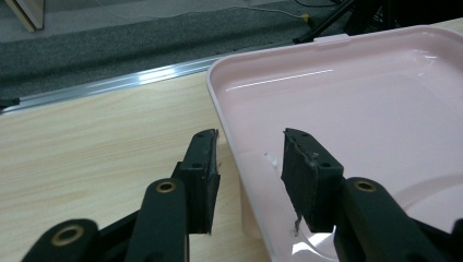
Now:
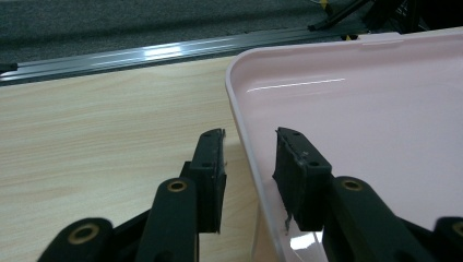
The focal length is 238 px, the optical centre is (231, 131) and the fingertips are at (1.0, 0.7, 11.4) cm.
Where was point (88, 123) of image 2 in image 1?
[95, 136]
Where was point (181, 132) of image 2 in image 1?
[178, 136]
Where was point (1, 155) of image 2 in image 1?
[22, 169]
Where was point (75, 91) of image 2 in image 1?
[82, 109]
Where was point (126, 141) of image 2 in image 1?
[129, 148]
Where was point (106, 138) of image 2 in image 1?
[111, 147]
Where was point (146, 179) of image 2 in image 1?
[149, 179]
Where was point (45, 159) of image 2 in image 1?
[59, 169]
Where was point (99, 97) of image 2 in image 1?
[104, 113]
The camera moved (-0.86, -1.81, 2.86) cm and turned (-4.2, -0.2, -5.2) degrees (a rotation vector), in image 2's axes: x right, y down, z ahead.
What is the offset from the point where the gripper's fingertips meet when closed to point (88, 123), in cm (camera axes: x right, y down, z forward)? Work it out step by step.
In image 1: (95, 136)
Lens distortion: small
With the camera's turn undone = (95, 136) rotated by (4.2, 0.2, 5.2) degrees = (97, 106)
Disparity in y = 106 − 123 = -17 px
Pixels from centre = 106 − 131 = -25 px
Depth = (focal length × move down − pixels from centre × move ahead) / disparity = (238 × (-1.81) − (-25) × 2.86) / (-17) = (-430.78 − (-71.5)) / (-17) = -359.28 / (-17) = 21.1 cm
Right of the camera = (x − centre x) × depth / focal length = (88 − 231) × 21.1 / 238 = -12.7 cm
Down from the camera = (y − centre y) × depth / focal length = (123 − 131) × 21.1 / 238 = -0.7 cm
Offset = (right, down, depth) − fingertips = (-12.7, -0.7, 21.1) − (1.0, 0.7, 11.4) = (-13.7, -1.4, 9.7) cm
Between the fingers? no
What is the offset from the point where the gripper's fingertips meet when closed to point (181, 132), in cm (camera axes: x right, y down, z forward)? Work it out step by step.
In image 1: (178, 136)
Lens distortion: small
With the camera's turn undone = (178, 136) rotated by (4.2, 0.2, 5.2) degrees = (179, 114)
Disparity in y = 114 − 132 = -18 px
Pixels from centre = 114 − 131 = -17 px
Depth = (focal length × move down − pixels from centre × move ahead) / disparity = (238 × (-1.81) − (-17) × 2.86) / (-18) = (-430.78 − (-48.62)) / (-18) = -382.16 / (-18) = 21.2 cm
Right of the camera = (x − centre x) × depth / focal length = (181 − 231) × 21.2 / 238 = -4.5 cm
Down from the camera = (y − centre y) × depth / focal length = (132 − 131) × 21.2 / 238 = 0.1 cm
Offset = (right, down, depth) − fingertips = (-4.5, 0.1, 21.2) − (1.0, 0.7, 11.4) = (-5.5, -0.6, 9.8) cm
Between the fingers? no
